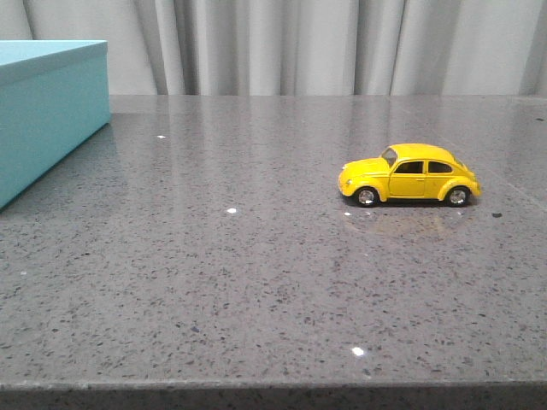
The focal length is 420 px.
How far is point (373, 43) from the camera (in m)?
0.743
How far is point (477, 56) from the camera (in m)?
0.766
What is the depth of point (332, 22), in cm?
71.0
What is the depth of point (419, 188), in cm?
31.4
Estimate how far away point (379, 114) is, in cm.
76.2
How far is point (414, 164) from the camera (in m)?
0.312
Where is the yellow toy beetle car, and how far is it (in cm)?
(415, 171), 31.3 cm
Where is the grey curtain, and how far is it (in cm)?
(156, 48), 79.1 cm
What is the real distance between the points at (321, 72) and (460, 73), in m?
0.267
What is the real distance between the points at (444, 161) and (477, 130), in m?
0.564
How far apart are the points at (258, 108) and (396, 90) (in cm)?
24.9
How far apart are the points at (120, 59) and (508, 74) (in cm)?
68.1
